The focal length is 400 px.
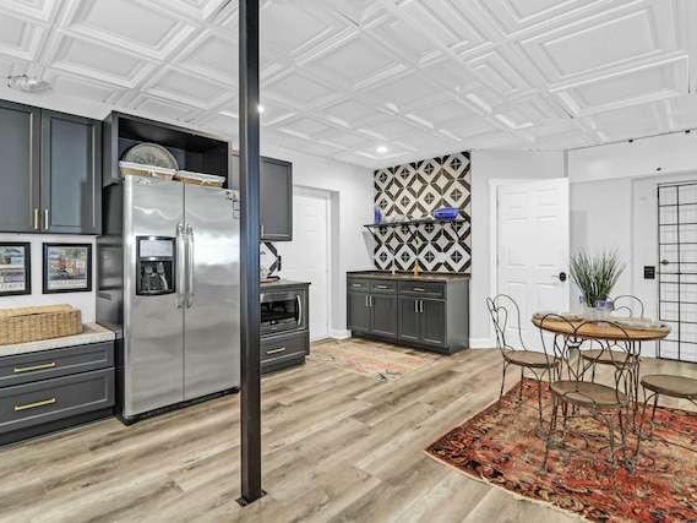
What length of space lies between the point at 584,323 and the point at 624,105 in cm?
242

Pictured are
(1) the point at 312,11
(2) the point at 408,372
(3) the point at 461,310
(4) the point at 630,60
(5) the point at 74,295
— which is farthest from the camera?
(3) the point at 461,310

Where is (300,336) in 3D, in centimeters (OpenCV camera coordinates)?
(-53, 84, 445)

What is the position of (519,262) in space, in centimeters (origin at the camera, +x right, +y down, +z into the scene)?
(223, 2, 513)

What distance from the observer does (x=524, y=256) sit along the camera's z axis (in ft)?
16.7

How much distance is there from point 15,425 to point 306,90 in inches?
128

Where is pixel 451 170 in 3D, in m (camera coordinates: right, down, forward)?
(1.47, -1.29, 5.65)

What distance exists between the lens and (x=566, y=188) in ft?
15.8

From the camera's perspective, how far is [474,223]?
5.39m

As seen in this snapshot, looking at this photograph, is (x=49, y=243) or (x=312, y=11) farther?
(x=49, y=243)

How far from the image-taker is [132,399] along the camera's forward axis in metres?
3.02

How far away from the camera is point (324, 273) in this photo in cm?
596

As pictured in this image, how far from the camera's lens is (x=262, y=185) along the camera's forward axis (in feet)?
14.6

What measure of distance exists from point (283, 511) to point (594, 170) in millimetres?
5163

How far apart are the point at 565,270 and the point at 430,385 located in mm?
2371

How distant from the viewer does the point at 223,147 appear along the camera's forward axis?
12.9 ft

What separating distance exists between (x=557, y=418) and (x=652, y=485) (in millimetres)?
919

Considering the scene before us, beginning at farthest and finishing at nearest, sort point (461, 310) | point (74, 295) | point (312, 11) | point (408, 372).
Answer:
point (461, 310), point (408, 372), point (74, 295), point (312, 11)

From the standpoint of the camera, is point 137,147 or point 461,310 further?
point 461,310

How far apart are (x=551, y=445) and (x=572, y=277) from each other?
9.62 feet

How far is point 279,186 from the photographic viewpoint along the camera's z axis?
4.61 metres

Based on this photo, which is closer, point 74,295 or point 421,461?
point 421,461

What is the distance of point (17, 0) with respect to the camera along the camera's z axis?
2269 millimetres
